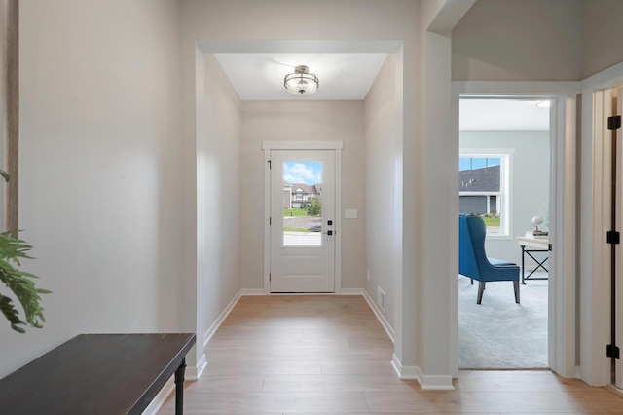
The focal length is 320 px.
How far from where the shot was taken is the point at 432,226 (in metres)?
2.16

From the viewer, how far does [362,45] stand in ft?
7.60

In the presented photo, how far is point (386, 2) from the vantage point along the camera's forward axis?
2270mm

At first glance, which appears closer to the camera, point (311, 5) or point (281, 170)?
point (311, 5)

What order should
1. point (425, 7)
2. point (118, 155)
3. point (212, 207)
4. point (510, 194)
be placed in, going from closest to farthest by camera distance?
point (118, 155), point (425, 7), point (212, 207), point (510, 194)

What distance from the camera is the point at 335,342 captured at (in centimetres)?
286

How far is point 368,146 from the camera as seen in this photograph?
414 cm

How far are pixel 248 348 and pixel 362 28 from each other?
2.69 m

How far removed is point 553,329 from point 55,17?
3.41m

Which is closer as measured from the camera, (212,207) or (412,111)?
(412,111)

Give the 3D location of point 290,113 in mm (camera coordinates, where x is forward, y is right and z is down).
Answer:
(4352, -285, -1278)

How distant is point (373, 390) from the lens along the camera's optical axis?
2.13 meters

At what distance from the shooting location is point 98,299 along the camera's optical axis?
143cm

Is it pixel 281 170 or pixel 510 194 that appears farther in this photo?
pixel 510 194

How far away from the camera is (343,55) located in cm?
308

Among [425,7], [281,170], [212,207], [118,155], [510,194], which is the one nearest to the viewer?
[118,155]

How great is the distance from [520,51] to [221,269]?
3268 millimetres

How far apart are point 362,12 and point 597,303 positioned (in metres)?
2.60

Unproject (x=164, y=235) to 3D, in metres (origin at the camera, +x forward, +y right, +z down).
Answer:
(2.05, -0.94, 0.18)

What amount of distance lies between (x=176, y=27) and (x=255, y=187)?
240 cm

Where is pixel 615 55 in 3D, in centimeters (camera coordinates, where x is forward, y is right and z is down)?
(206, 196, -98)

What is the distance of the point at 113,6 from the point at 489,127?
5.93 metres

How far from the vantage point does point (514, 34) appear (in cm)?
232
